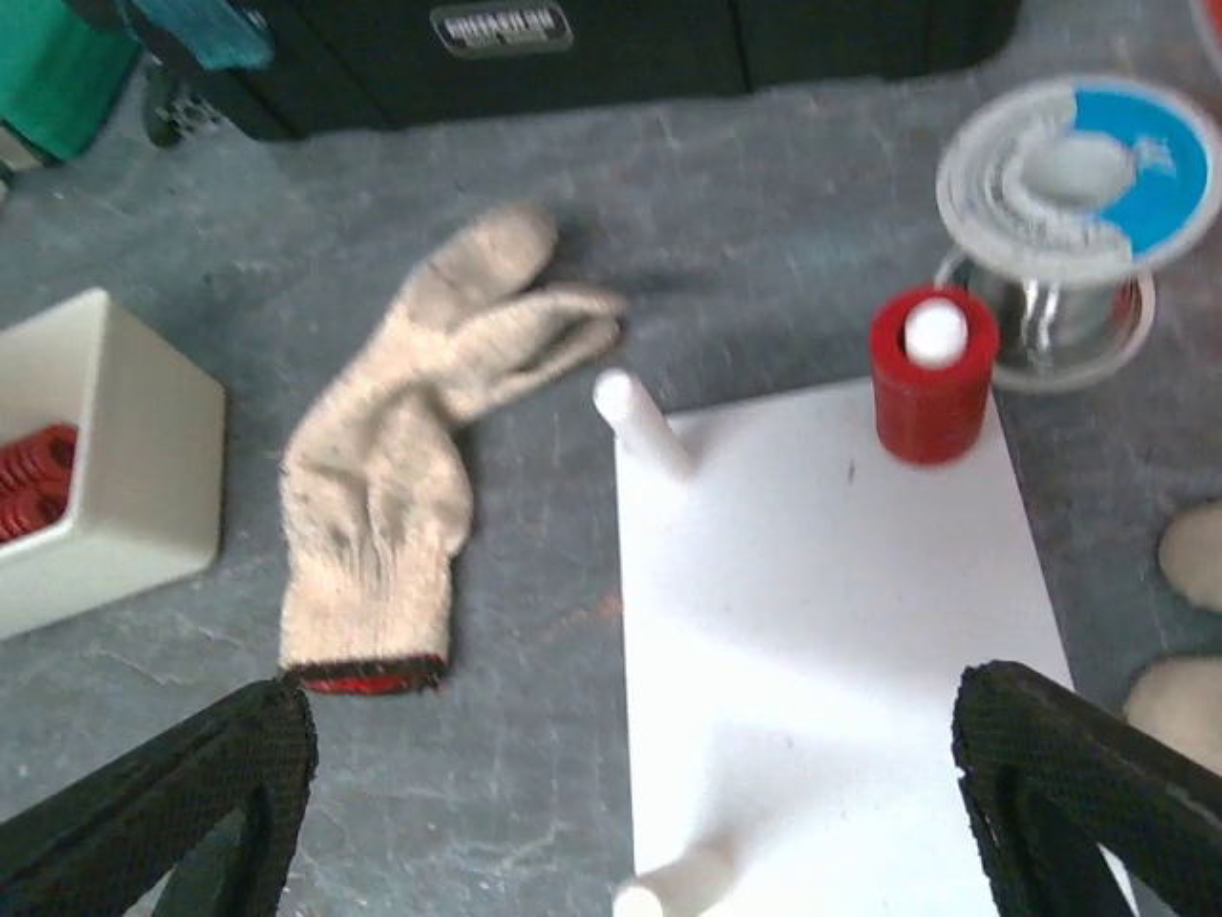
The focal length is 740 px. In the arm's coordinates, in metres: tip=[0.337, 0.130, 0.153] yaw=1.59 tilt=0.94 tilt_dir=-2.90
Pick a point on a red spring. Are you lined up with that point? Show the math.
Red spring: pixel (41, 457)
Going straight down, the gripper lands at: (754, 759)
Error right in the image ≈ -0.314 m
Error up in the image ≈ 0.132 m
Image right, in the arm's axes = (cos(yaw), sin(yaw)) = (cos(1.59), sin(1.59)) = (-0.019, 1.000)
Image up, in the arm's axes = (-sin(yaw), cos(yaw)) = (-1.000, -0.019)
Move = error right × image right + error up × image up = -0.314 × (-0.019, 1.000) + 0.132 × (-1.000, -0.019) = (-0.126, -0.317) m
Goal = tip + move = (0.337, 0.130) + (-0.126, -0.317) = (0.211, -0.187) m
Length of the move = √((-0.126)² + (-0.317)²) = 0.341 m
Lined up (within 0.02 m)? 0.341 ≥ 0.02, so no
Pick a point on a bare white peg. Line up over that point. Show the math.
Bare white peg: pixel (625, 405)
Going straight down, the gripper lands at: (754, 759)
Error right in the image ≈ -0.018 m
Error up in the image ≈ 0.083 m
Image right, in the arm's axes = (cos(yaw), sin(yaw)) = (cos(1.59), sin(1.59)) = (-0.019, 1.000)
Image up, in the arm's axes = (-sin(yaw), cos(yaw)) = (-1.000, -0.019)
Move = error right × image right + error up × image up = -0.018 × (-0.019, 1.000) + 0.083 × (-1.000, -0.019) = (-0.083, -0.020) m
Goal = tip + move = (0.337, 0.130) + (-0.083, -0.020) = (0.254, 0.110) m
Length of the move = √((-0.083)² + (-0.020)²) = 0.085 m
Already lined up (within 0.02 m)? 0.085 ≥ 0.02, so no
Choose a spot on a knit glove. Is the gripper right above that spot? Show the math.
Knit glove: pixel (375, 488)
Going straight down, the gripper lands at: (754, 759)
Error right in the image ≈ -0.129 m
Error up in the image ≈ 0.094 m
Image right, in the arm's axes = (cos(yaw), sin(yaw)) = (cos(1.59), sin(1.59)) = (-0.019, 1.000)
Image up, in the arm's axes = (-sin(yaw), cos(yaw)) = (-1.000, -0.019)
Move = error right × image right + error up × image up = -0.129 × (-0.019, 1.000) + 0.094 × (-1.000, -0.019) = (-0.092, -0.131) m
Goal = tip + move = (0.337, 0.130) + (-0.092, -0.131) = (0.245, -0.001) m
Length of the move = √((-0.092)² + (-0.131)²) = 0.160 m
Lined up (within 0.02 m)? 0.160 ≥ 0.02, so no
